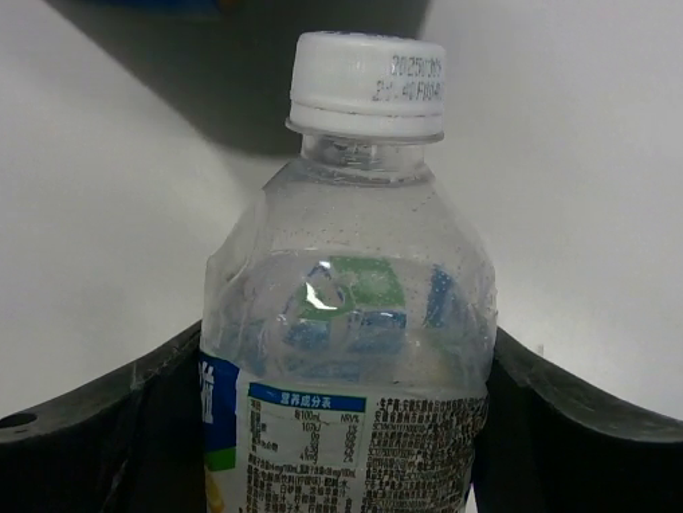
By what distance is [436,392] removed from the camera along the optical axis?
8.7cm

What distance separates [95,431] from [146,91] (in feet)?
1.01

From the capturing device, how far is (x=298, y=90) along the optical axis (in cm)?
9.8

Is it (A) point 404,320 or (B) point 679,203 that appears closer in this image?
(A) point 404,320

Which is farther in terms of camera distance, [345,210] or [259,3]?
[259,3]

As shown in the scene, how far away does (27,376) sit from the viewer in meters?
0.34

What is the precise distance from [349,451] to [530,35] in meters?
0.33

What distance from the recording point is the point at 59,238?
33.7 centimetres

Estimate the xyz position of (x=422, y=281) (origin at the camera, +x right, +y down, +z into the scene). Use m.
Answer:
(0.014, 0.004, 0.093)

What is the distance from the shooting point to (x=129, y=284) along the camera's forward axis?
336 millimetres

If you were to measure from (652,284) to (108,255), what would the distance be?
1.144ft

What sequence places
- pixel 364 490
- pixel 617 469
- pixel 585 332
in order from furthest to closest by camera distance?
1. pixel 585 332
2. pixel 364 490
3. pixel 617 469

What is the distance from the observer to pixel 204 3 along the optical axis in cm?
16.0

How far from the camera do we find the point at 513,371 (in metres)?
0.09

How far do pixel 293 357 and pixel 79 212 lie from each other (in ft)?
0.98

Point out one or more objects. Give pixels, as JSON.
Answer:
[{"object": "clear bottle", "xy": [349, 365]}]

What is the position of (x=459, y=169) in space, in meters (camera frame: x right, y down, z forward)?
(0.076, -0.056, 0.338)

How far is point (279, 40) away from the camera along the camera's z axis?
7.89 inches
